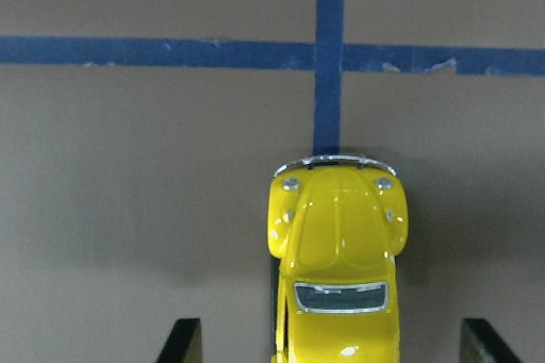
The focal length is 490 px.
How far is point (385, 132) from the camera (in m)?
0.183
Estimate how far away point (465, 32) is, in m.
0.178
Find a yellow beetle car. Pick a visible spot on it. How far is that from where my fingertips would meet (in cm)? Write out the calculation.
Where the fingertips would meet: pixel (328, 336), depth ≈ 16.0 cm
Yellow beetle car: pixel (337, 210), depth ≈ 16.1 cm
Forward = object depth − fingertip depth = 16.1 − 16.0 = 0.1 cm
Right of the fingertips ≈ 0.3 cm
Down from the fingertips ≈ -4.1 cm
Distance = √(forward² + right² + down²) = √(0.1² + 0.3² + (-4.1)²) = 4.1 cm
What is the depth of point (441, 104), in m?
0.182
